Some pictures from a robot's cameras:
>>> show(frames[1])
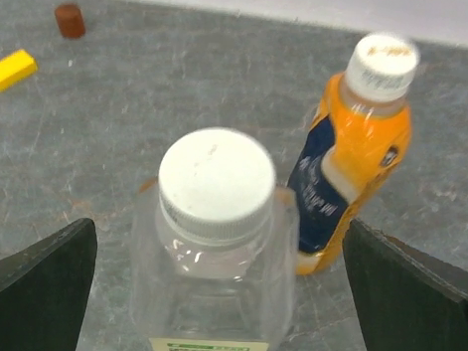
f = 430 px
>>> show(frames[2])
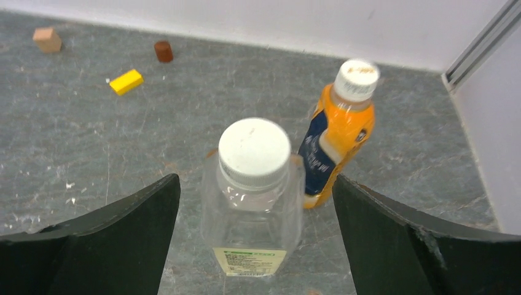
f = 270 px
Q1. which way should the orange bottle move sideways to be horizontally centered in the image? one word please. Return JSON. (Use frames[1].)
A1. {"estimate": "left"}

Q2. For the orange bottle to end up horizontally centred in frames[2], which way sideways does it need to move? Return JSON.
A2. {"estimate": "left"}

